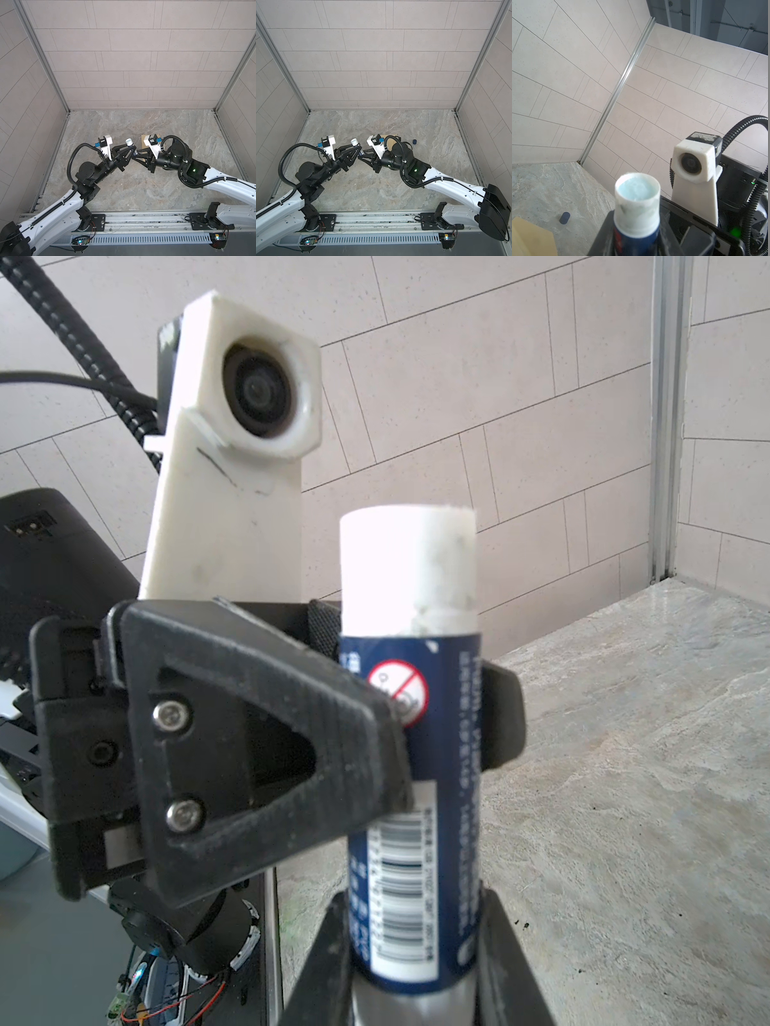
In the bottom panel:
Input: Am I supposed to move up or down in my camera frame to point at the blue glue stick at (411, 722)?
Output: up
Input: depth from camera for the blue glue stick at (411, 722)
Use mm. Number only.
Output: 68
